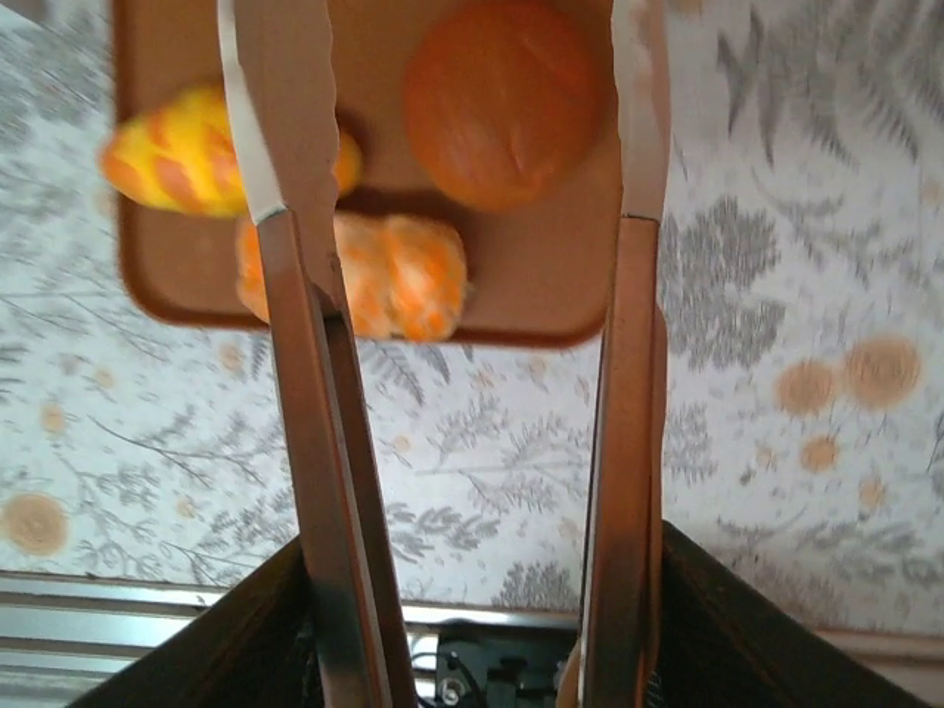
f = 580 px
gripper advance to level with the orange-brown roll near (406, 272) (centimeters)	18
sideways and up-down fingertip shift to the round dark bun near (502, 96) (centimeters; use signs: + is right and down)	[1, -6]
left/right shift for the orange-brown roll near (406, 272) (centimeters; use signs: + is right)	-3
remaining fingertip advance to the round dark bun near (502, 96) (centimeters)	20
